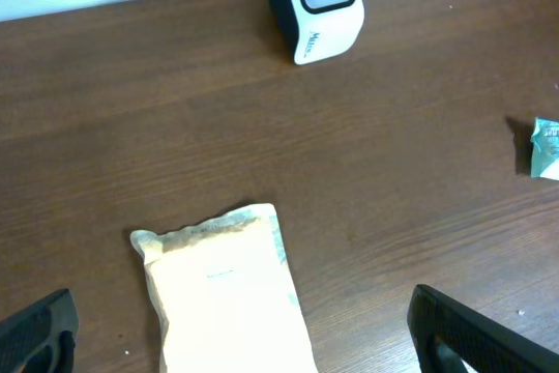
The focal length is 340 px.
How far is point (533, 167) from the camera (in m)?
0.43
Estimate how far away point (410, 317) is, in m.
0.10
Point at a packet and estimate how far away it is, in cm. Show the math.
Position in the image: (219, 280)
Endpoints: (159, 316), (293, 286)
Apparent size = √((293 − 159)² + (316 − 286)²) = 137 px
Real size ≈ 13.6 cm
Depth = focal length × real size / apparent size = 340 × 13.6 / 137 = 33.8 cm
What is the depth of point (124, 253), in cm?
34.0
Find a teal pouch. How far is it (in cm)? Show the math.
Position in the image: (553, 154)
Endpoints: (553, 121), (553, 178)
Apparent size = 178 − 121 = 57 px
Real size ≈ 7.4 cm
Depth = focal length × real size / apparent size = 340 × 7.4 / 57 = 44.1 cm
